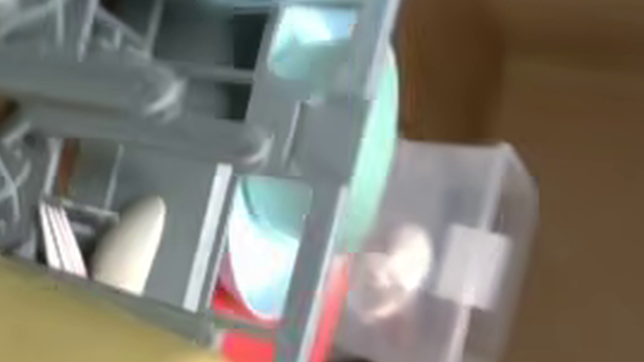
**Question:** Give me the direct distance from the spot at (530, 120) to the spot at (161, 8). Measure in meters. Reply in plain English.
**Answer:** Straight line: 0.87 meters.

**Question:** Estimate the distance from the camera to the spot at (530, 120). Measure in meters. Reply in plain English.
**Answer:** Maybe 1.09 meters.

**Question:** Check which of the spot at (487, 351) and the spot at (161, 8) is farther from the camera. Reply in plain English.
**Answer:** Probably the spot at (487, 351).

